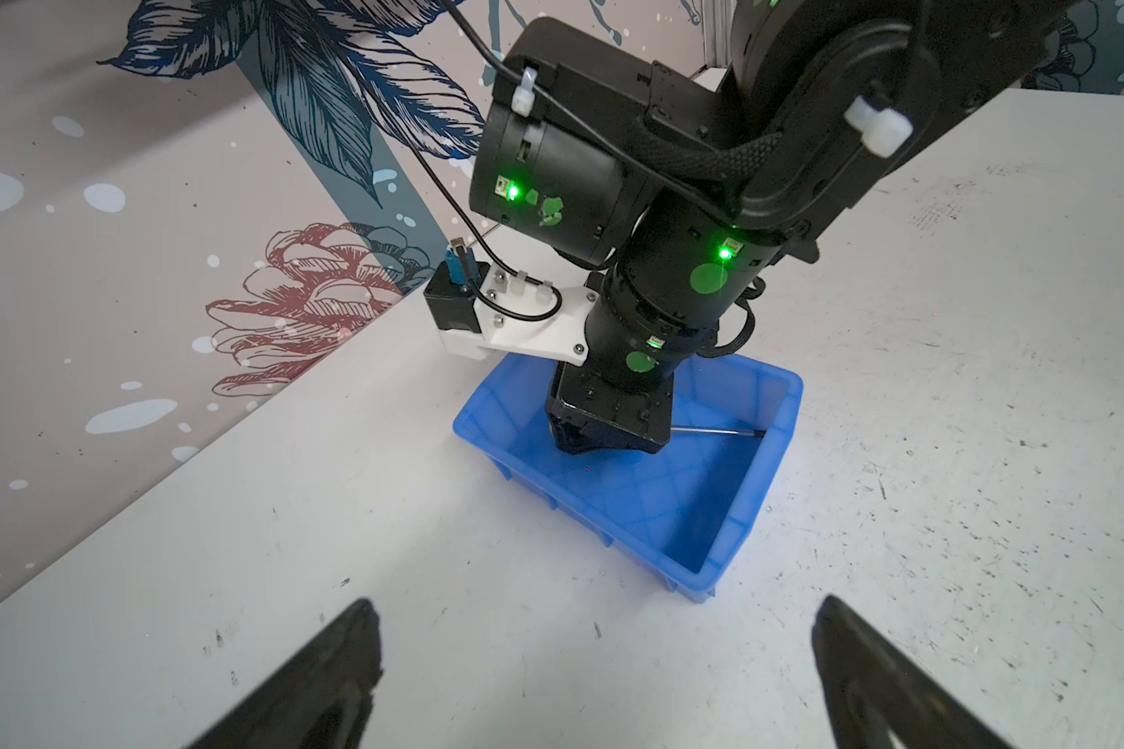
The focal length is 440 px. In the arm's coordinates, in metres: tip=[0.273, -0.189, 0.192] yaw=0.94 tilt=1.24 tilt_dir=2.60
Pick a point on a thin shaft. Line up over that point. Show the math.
Thin shaft: pixel (713, 431)
Going straight down, the gripper lands at: (679, 727)
Gap right in the picture ~ 0.048 m
Gap up in the picture ~ 0.154 m
Picture right, in the arm's axes = (cos(yaw), sin(yaw)) = (cos(0.94), sin(0.94)) = (0.590, 0.808)
Picture up, in the arm's axes = (-sin(yaw), cos(yaw)) = (-0.808, 0.590)
Move = gap right * picture right + gap up * picture up = 0.048 * (0.590, 0.808) + 0.154 * (-0.808, 0.590) = (-0.096, 0.130) m
Target = tip + move = (0.273, -0.189) + (-0.096, 0.130) = (0.177, -0.059) m
Distance to move = sqrt((-0.096)**2 + 0.130**2) = 0.162 m
Lined up to begin with (within 0.02 m)? 0.162 >= 0.02, so no
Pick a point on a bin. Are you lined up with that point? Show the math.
Bin: pixel (748, 525)
Going straight down, the gripper lands at: (679, 727)
Gap right in the picture ~ 0.050 m
Gap up in the picture ~ 0.066 m
Picture right, in the arm's axes = (cos(yaw), sin(yaw)) = (cos(0.94), sin(0.94)) = (0.590, 0.808)
Picture up, in the arm's axes = (-sin(yaw), cos(yaw)) = (-0.808, 0.590)
Move = gap right * picture right + gap up * picture up = 0.050 * (0.590, 0.808) + 0.066 * (-0.808, 0.590) = (-0.024, 0.079) m
Target = tip + move = (0.273, -0.189) + (-0.024, 0.079) = (0.249, -0.110) m
Distance to move = sqrt((-0.024)**2 + 0.079**2) = 0.083 m
Lined up (within 0.02 m)? 0.083 >= 0.02, so no
